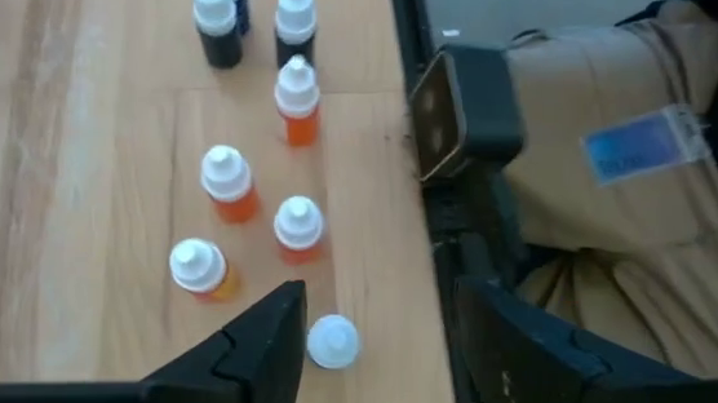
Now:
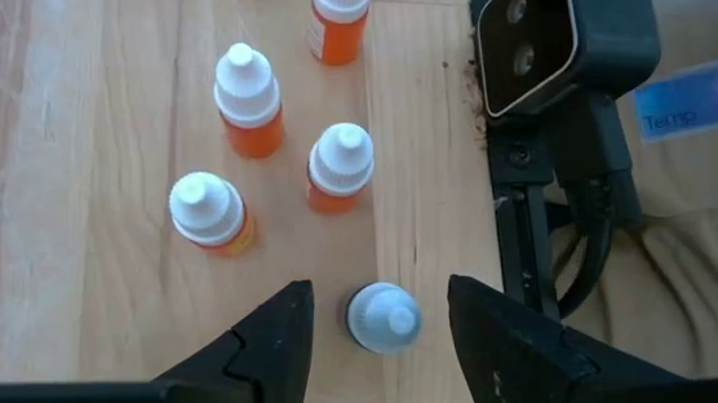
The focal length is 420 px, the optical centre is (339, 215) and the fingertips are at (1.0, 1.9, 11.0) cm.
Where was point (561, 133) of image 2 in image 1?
[469, 192]
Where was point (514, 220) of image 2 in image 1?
[448, 260]
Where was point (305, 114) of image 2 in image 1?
[275, 185]
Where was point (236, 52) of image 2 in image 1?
[216, 151]
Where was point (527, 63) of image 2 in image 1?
[439, 141]
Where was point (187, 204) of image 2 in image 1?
[182, 262]
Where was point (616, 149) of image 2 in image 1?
[504, 204]
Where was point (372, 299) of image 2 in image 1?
[325, 330]
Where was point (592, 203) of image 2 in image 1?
[497, 245]
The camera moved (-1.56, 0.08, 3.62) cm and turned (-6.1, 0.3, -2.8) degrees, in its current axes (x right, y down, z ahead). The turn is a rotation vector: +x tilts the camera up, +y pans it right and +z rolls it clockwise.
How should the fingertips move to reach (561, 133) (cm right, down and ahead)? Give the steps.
Match in image 1: (469, 192)
Lens distortion: small
Corrected for the turn = (469, 192) rotated by (6.1, -0.3, 2.8) degrees = (470, 153)
Parallax in x = 470 − 561 = -91 px
Pixels from centre = 470 − 339 = 131 px
Depth = (focal length × move right − pixels from centre × move ahead) ÷ parallax = (420 × (-1.56) − 131 × 3.62) ÷ (-91) = (-655.2 − 474.22) ÷ (-91) = -1129.42 ÷ (-91) = 12.4 cm
Right of the camera = (x − centre x) × depth ÷ focal length = (561 − 339) × 12.4 ÷ 420 = 6.6 cm
Down from the camera = (y − centre y) × depth ÷ focal length = (133 − 215) × 12.4 ÷ 420 = -2.4 cm
Offset = (right, down, depth) − fingertips = (6.6, -2.4, 12.4) − (1.0, 1.9, 11.0) = (5.6, -4.3, 1.4) cm
Between the fingers? no
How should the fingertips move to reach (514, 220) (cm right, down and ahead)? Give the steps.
Match in image 1: (448, 260)
Lens distortion: small
Corrected for the turn = (448, 260) rotated by (6.1, -0.3, 2.8) degrees = (444, 220)
Parallax in x = 444 − 514 = -70 px
Pixels from centre = 444 − 339 = 105 px
Depth = (focal length × move right − pixels from centre × move ahead) ÷ parallax = (420 × (-1.56) − 105 × 3.62) ÷ (-70) = (-655.2 − 380.1) ÷ (-70) = -1035.3 ÷ (-70) = 14.8 cm
Right of the camera = (x − centre x) × depth ÷ focal length = (514 − 339) × 14.8 ÷ 420 = 6.2 cm
Down from the camera = (y − centre y) × depth ÷ focal length = (220 − 215) × 14.8 ÷ 420 = 0.2 cm
Offset = (right, down, depth) − fingertips = (6.2, 0.2, 14.8) − (1.0, 1.9, 11.0) = (5.2, -1.7, 3.8) cm
Between the fingers? no
